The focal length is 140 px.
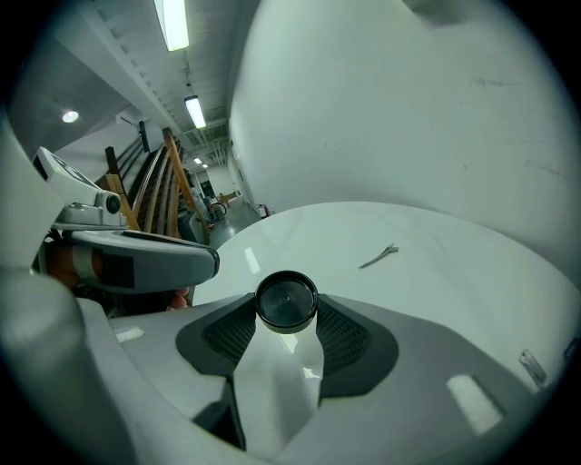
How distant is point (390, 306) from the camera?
0.132 metres

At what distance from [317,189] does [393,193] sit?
426 millimetres

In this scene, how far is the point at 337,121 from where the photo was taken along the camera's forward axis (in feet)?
1.381

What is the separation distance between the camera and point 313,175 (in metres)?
0.712

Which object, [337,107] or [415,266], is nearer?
[415,266]

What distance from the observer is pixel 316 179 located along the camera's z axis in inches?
27.69

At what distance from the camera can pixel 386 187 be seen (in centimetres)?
37.8

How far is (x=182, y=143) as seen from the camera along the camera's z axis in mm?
2708

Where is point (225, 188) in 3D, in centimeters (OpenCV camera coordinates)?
(-216.6, -142.0, 429.4)

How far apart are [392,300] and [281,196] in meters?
1.232

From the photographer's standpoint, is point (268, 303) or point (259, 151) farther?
point (259, 151)

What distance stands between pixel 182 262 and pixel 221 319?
0.136 ft

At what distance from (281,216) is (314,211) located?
11.7 centimetres

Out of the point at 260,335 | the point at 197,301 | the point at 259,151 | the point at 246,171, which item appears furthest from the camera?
the point at 246,171

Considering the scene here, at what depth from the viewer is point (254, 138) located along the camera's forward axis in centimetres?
132.8

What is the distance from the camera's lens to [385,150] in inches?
12.85

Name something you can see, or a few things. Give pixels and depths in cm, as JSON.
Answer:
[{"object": "black round cap", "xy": [286, 299], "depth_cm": 10.6}]

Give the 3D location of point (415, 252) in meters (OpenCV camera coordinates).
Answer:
(0.216, 0.039, 0.187)
